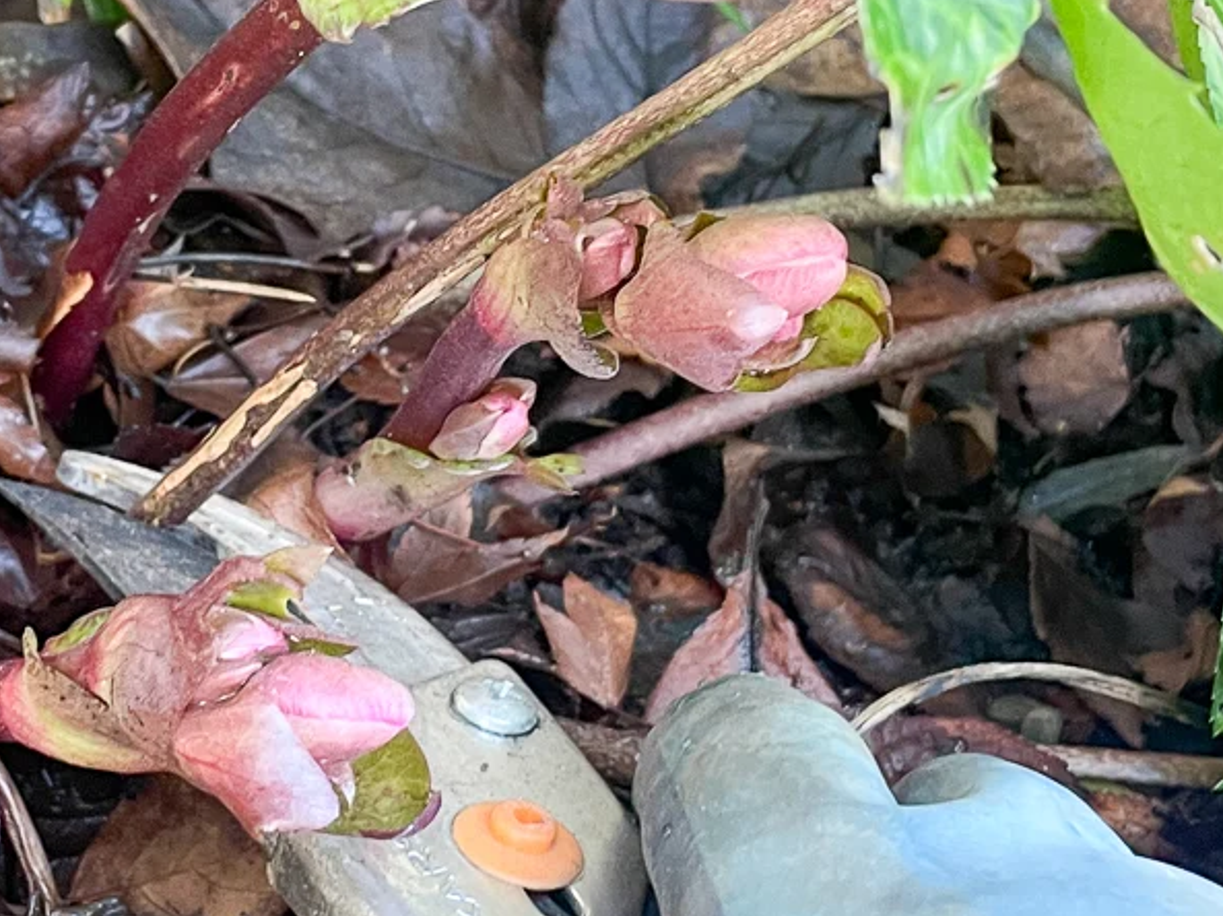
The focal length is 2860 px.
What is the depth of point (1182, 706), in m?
0.40
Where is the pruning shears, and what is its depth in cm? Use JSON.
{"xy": [456, 886], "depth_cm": 33.1}
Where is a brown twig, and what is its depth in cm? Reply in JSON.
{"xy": [475, 244], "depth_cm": 32.9}
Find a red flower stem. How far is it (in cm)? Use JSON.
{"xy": [242, 93], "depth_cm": 33.1}
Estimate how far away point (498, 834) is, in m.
0.34
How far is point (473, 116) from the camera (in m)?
0.42
